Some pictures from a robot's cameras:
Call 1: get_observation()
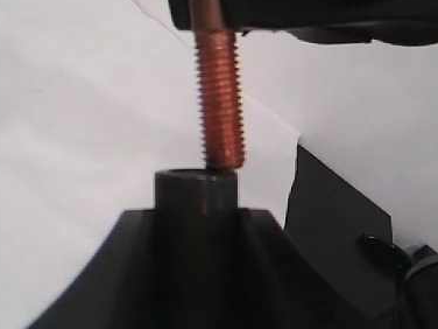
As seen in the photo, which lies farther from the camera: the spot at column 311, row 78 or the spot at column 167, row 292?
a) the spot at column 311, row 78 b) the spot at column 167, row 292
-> a
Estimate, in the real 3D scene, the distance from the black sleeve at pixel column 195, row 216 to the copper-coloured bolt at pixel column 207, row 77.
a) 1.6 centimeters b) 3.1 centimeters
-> b
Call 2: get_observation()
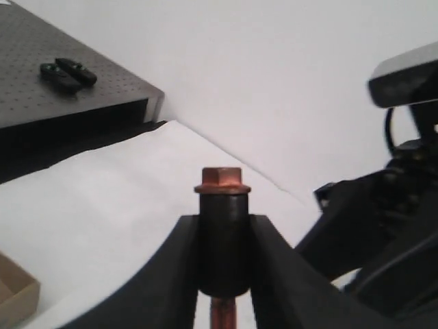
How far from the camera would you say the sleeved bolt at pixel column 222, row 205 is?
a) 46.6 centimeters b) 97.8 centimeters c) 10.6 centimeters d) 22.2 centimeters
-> c
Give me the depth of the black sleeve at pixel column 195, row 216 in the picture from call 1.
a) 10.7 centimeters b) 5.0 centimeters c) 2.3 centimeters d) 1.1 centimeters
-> a
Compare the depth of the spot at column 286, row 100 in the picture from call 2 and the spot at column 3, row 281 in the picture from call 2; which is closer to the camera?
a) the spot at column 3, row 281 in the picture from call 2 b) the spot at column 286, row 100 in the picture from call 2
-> a
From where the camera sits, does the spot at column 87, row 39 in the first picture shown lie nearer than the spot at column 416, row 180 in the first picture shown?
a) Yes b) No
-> a
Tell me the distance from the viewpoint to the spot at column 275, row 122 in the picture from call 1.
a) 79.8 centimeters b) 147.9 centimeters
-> a
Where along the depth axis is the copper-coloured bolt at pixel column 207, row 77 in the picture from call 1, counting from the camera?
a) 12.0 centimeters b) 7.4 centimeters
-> a
